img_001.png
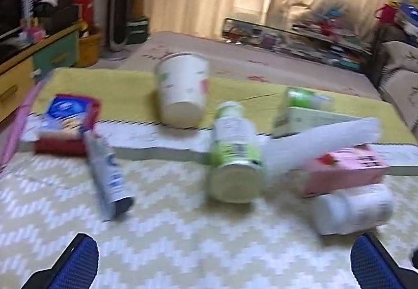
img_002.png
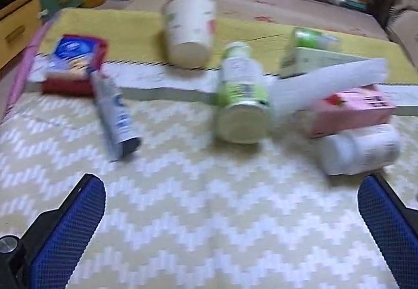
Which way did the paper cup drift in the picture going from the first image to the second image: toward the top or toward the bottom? toward the top
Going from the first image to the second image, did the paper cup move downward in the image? no
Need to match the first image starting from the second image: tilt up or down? up
